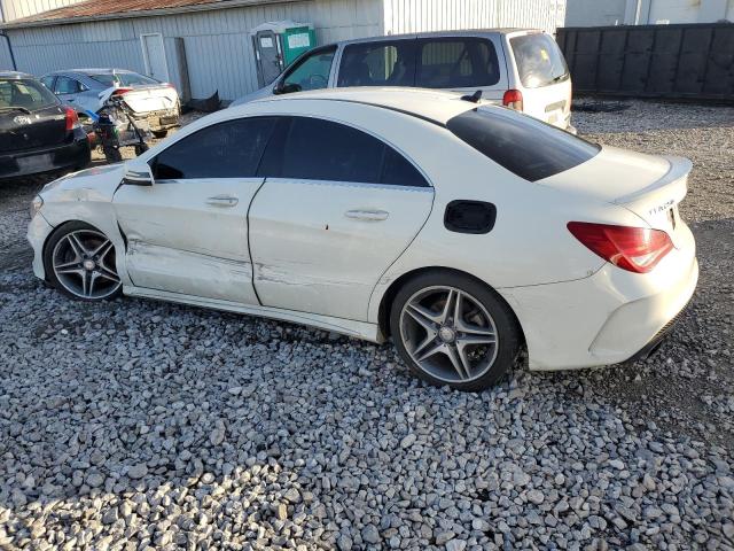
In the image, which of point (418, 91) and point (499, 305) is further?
point (418, 91)

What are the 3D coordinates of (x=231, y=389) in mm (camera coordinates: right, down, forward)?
(-795, 667, 3598)

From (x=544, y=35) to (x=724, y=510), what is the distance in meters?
6.42

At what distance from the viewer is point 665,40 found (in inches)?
551

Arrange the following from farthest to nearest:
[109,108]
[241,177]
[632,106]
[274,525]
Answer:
[632,106] → [109,108] → [241,177] → [274,525]

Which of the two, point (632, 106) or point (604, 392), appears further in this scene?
point (632, 106)

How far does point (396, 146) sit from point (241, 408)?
1.69m

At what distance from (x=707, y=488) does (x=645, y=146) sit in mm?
8261

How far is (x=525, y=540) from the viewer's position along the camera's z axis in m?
2.49

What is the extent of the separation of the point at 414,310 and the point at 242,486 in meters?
1.29

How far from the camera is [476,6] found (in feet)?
52.7

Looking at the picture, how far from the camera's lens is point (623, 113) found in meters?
13.3

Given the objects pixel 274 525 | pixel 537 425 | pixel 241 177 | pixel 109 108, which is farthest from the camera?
pixel 109 108

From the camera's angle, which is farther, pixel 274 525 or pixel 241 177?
pixel 241 177

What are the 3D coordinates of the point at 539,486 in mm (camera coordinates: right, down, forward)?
(775, 944, 2762)

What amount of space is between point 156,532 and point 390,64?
6472 millimetres

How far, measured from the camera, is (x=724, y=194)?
22.5 feet

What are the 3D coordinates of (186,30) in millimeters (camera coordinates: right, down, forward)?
(-5109, -6926, 17406)

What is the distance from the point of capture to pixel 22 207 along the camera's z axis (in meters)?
7.88

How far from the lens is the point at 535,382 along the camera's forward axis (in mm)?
3482

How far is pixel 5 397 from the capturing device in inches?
142

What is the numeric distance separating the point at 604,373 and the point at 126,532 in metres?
2.61

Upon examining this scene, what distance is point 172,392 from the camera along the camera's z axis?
142 inches
